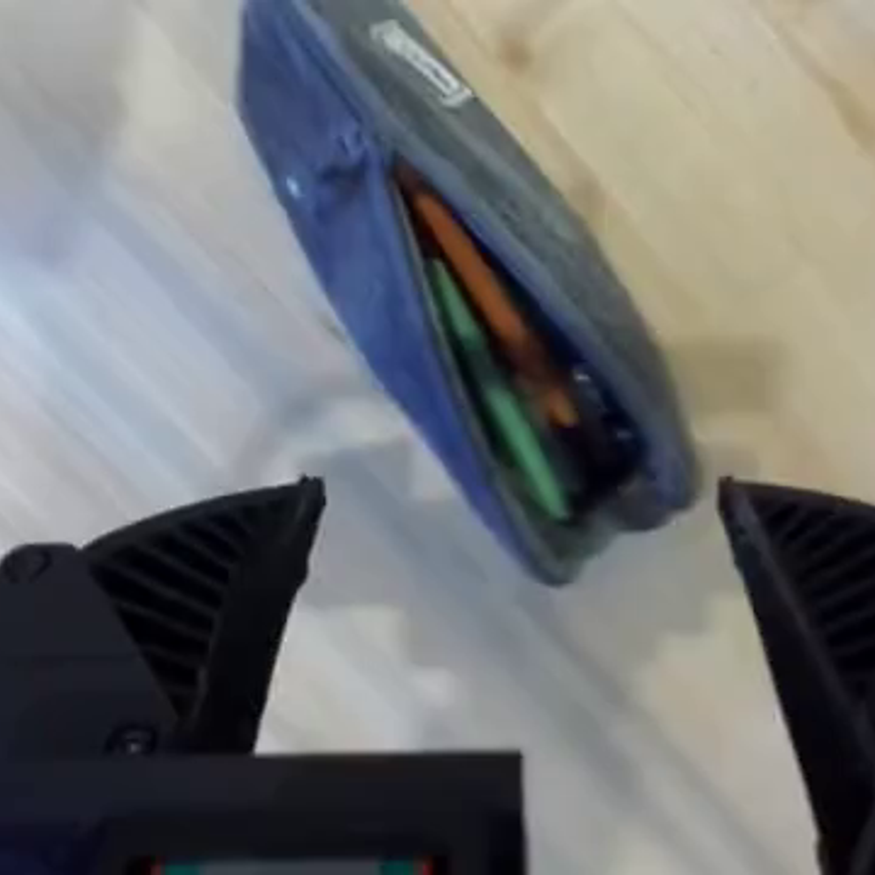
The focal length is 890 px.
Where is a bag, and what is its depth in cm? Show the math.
Pixel: (477, 292)
Endpoints: (348, 334), (557, 195)
Span in the image = √((557 - 348)² + (334 - 195)²) = 251 px
Physical span ≈ 9.0 cm
Depth = focal length · physical span / span in the image = 890 · 9.0 / 251 = 31.9 cm
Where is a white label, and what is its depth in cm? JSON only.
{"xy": [390, 35], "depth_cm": 29.4}
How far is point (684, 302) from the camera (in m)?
0.366
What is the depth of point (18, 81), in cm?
33.9
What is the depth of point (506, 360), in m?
0.319
